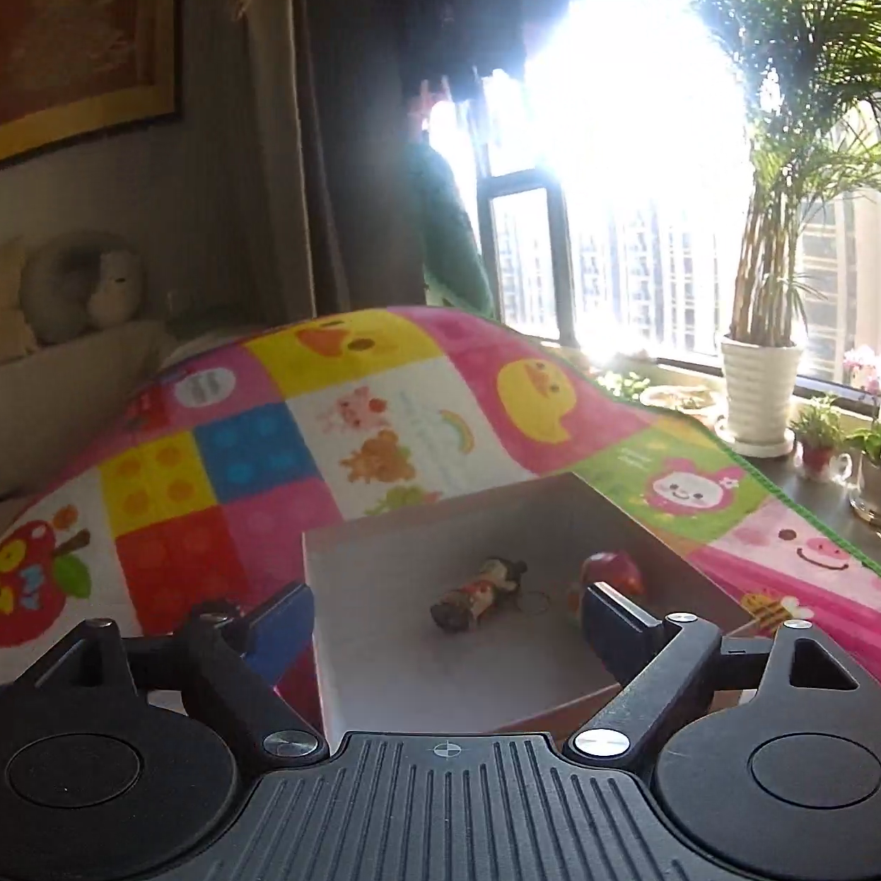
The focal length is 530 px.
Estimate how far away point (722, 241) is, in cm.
180.5
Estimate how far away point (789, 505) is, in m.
0.44
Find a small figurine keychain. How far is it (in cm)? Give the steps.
Location: (496, 583)
Opposite edges: (441, 628), (521, 561)
Apparent span = √((521 - 441)² + (628 - 561)²) = 104 px
True span ≈ 6.9 cm
Distance from the camera = focal length · true span / apparent span = 530 · 6.9 / 104 = 35.2 cm
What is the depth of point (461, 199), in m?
1.52
